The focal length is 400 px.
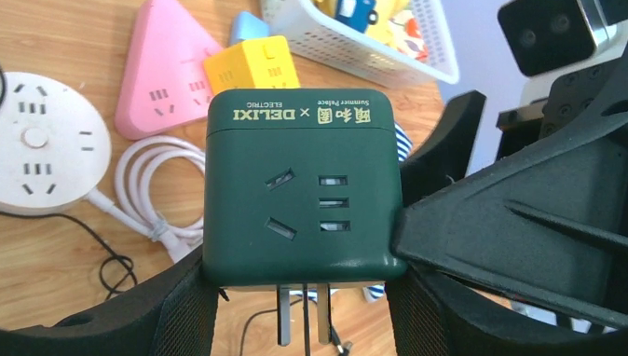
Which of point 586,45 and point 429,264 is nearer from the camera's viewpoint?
point 429,264

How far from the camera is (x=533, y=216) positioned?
112 mm

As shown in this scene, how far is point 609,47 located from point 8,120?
0.352 m

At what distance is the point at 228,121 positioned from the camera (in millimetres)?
114

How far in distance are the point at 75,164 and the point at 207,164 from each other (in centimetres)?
22.7

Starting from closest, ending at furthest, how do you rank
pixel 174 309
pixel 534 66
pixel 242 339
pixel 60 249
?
1. pixel 174 309
2. pixel 534 66
3. pixel 60 249
4. pixel 242 339

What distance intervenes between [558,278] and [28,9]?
0.407 metres

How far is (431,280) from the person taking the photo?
4.01 inches

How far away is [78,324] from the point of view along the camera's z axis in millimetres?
68

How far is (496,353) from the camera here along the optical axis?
0.063 meters

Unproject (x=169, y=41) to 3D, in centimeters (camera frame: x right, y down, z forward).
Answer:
(-13.0, -12.2, 36.2)

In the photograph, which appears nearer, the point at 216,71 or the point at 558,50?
the point at 558,50

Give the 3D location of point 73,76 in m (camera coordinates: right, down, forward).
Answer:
(-0.202, -0.085, 0.335)

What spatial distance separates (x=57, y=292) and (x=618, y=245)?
32.2 cm

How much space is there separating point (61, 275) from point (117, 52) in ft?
0.673

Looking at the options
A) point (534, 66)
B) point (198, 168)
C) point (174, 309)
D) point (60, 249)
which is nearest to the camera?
point (174, 309)

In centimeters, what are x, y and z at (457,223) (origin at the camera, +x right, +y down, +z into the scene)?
(3.8, 1.2, 10.6)

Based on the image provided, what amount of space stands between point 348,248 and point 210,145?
4.8 centimetres

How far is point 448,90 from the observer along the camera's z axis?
0.866 metres

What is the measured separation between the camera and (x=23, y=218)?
0.897 feet

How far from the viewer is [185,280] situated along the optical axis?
100 millimetres

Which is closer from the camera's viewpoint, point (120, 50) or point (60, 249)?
point (60, 249)

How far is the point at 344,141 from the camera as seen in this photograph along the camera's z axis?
0.368 feet
